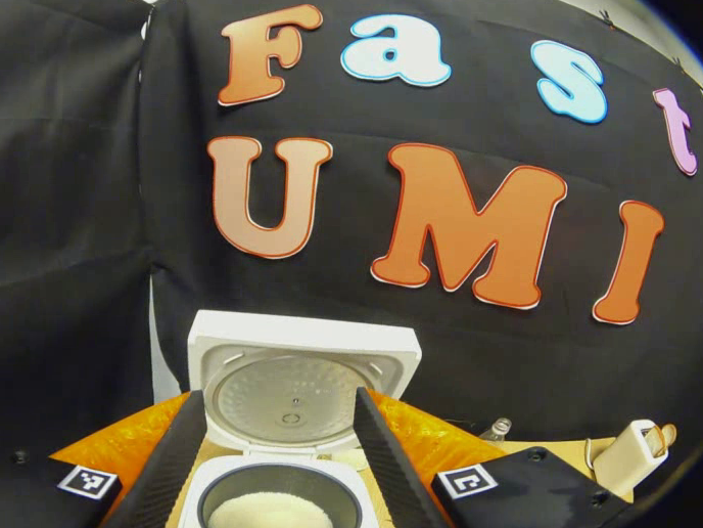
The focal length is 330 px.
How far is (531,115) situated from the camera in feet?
1.684

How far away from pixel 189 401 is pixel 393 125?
640 millimetres

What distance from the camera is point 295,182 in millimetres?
691

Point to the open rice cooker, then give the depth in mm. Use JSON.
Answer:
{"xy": [284, 462], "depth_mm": 373}

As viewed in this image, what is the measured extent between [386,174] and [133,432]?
62.3cm

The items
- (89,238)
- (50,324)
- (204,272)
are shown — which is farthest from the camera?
(204,272)

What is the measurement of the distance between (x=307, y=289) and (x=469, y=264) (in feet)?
1.155

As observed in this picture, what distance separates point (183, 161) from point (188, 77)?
311 mm

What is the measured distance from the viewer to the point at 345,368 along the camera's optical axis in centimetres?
30.8

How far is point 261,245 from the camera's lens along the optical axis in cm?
75.7

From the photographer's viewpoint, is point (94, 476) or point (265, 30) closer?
point (94, 476)

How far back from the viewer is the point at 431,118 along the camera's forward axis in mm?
581

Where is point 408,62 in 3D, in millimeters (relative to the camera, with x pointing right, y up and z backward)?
(150, 479, -573)

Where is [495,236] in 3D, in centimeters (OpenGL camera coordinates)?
(27.1, 5.5, -56.8)

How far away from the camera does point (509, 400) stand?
0.598 metres

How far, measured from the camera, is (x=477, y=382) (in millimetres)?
611

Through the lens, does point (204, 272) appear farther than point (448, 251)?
Yes

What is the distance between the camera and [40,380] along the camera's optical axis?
458 mm
